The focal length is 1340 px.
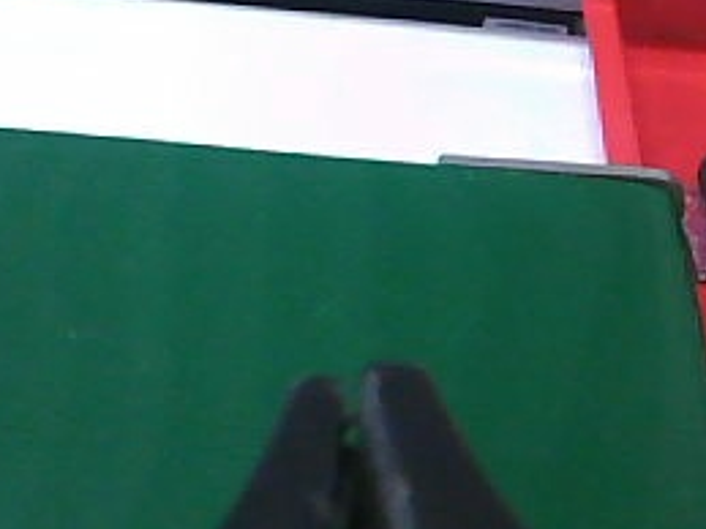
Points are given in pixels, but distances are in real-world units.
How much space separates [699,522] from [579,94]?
0.266 meters

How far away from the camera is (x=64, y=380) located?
35.4cm

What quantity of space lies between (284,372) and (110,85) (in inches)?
8.95

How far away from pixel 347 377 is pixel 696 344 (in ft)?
0.326

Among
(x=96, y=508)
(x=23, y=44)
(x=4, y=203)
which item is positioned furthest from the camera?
(x=23, y=44)

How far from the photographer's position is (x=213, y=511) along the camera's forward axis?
331 mm

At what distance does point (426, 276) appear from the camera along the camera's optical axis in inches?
15.31

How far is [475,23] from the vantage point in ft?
1.966

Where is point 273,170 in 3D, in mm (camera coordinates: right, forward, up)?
(-24, 413, 29)

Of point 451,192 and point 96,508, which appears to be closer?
point 96,508

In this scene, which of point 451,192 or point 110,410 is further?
point 451,192

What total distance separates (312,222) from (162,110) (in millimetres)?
161

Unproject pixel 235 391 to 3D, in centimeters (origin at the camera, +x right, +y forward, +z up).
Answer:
(-3.1, 35.6, -3.3)

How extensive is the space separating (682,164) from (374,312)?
0.684ft

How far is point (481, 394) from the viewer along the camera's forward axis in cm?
36.1

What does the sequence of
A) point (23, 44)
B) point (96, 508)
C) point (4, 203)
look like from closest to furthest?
point (96, 508) < point (4, 203) < point (23, 44)

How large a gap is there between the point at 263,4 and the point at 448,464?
0.520 meters

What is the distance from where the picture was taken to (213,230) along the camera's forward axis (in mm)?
394

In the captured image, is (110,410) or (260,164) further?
(260,164)

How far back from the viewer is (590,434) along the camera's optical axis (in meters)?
0.355

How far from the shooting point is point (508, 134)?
0.546 meters

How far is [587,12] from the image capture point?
560 millimetres

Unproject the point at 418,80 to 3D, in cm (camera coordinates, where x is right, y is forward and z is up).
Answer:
(2.8, 56.6, 7.8)
